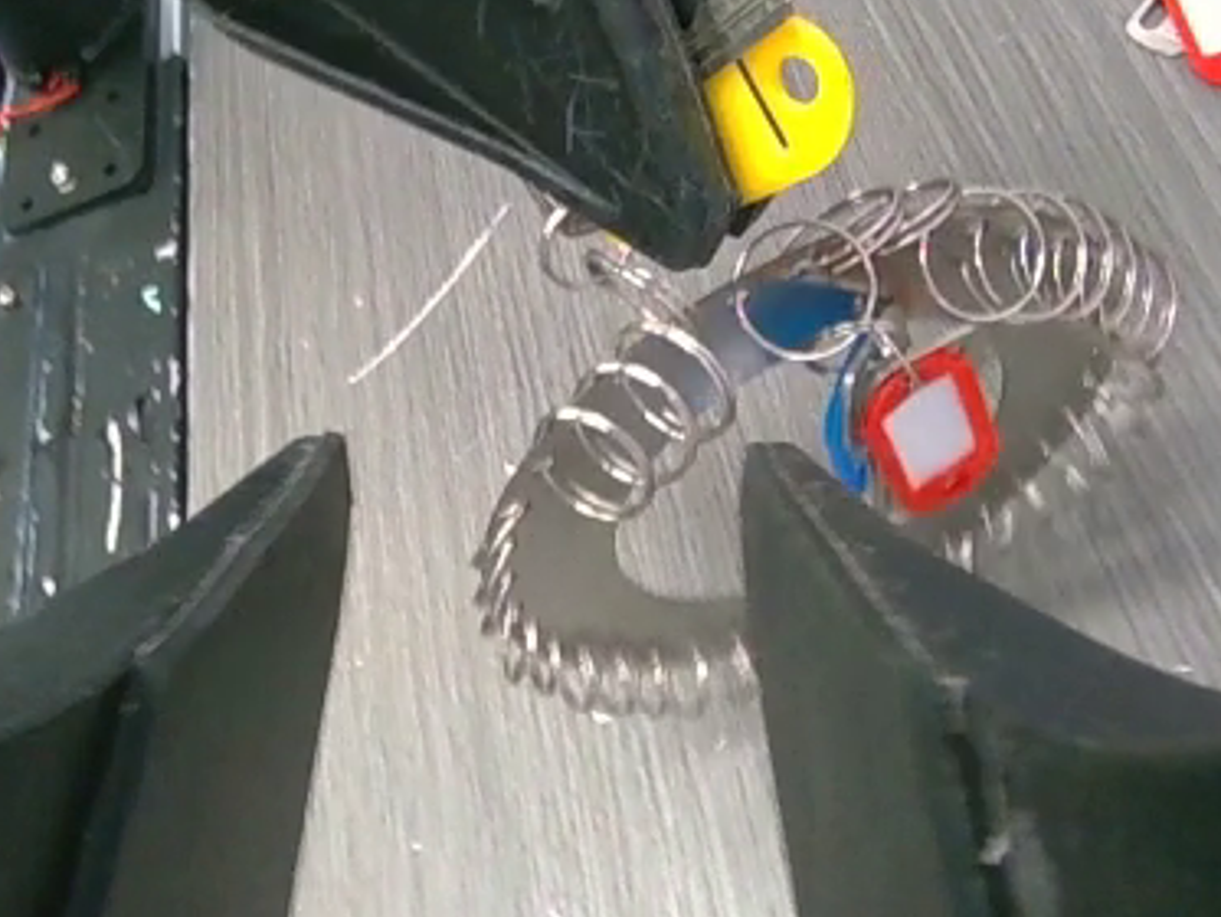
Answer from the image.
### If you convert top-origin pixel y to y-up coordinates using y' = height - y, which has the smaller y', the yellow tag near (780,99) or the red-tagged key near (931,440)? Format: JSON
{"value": "the red-tagged key"}

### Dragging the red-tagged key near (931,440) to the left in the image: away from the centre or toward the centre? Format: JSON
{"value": "toward the centre"}

